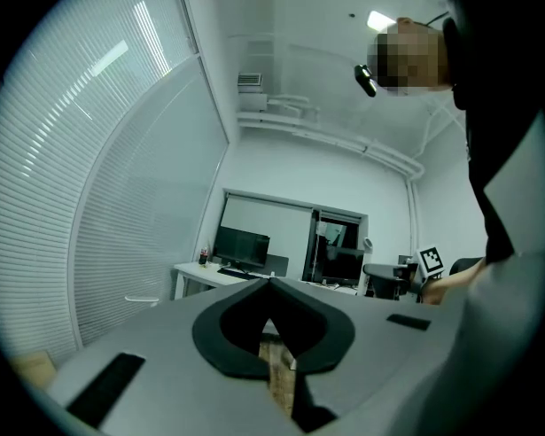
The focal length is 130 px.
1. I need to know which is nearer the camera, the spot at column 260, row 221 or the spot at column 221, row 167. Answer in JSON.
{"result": "spot at column 221, row 167"}
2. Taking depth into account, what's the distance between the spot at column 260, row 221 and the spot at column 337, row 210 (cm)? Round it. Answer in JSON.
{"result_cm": 106}
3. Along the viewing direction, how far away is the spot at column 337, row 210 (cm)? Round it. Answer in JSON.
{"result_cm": 175}
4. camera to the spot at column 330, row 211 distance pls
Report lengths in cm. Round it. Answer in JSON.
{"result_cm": 181}
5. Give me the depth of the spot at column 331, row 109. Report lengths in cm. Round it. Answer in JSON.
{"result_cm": 153}
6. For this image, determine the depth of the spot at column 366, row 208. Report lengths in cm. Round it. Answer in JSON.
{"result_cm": 171}
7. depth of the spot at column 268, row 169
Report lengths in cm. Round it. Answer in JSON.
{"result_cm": 177}
